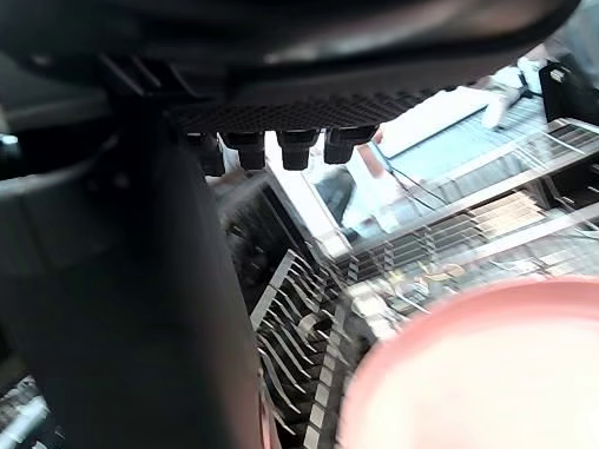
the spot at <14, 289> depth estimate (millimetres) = 49
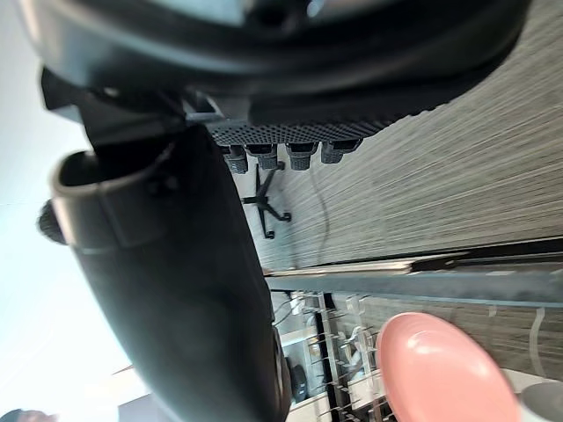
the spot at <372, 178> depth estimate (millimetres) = 1054
